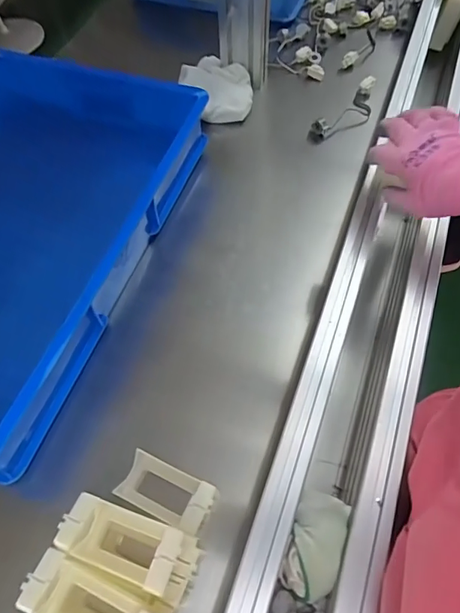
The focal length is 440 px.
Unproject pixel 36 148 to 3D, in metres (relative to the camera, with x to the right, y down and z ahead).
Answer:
(-0.326, -0.268, 0.744)

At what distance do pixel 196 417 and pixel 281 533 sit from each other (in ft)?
1.258

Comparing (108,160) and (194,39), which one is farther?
(194,39)

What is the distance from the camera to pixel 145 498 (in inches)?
18.59

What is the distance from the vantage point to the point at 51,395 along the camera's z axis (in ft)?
1.748

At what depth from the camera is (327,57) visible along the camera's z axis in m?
0.856

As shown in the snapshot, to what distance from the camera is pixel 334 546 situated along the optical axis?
1.147 ft

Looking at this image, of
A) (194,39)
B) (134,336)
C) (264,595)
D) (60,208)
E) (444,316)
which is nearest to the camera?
(264,595)

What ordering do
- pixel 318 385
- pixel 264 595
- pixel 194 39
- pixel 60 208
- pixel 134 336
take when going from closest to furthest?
pixel 264 595 → pixel 318 385 → pixel 134 336 → pixel 60 208 → pixel 194 39

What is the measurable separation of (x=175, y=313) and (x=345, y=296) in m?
0.306

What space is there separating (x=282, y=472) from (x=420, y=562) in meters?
0.140

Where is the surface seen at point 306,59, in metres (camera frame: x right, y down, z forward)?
(0.149, -0.483, 0.861)

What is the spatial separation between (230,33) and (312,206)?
340 millimetres

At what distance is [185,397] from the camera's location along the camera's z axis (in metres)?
0.732

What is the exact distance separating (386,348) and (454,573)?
0.296 m

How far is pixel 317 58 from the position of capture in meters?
0.856

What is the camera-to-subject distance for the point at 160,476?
48.7 centimetres

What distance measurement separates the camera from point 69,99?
0.736 meters

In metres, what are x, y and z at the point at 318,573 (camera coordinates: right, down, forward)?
(0.069, 0.209, 0.344)

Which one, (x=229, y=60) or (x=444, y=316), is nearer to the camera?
(x=444, y=316)

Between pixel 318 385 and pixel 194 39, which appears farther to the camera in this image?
pixel 194 39

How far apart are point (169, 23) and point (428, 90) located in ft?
2.032

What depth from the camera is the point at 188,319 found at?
0.707 metres
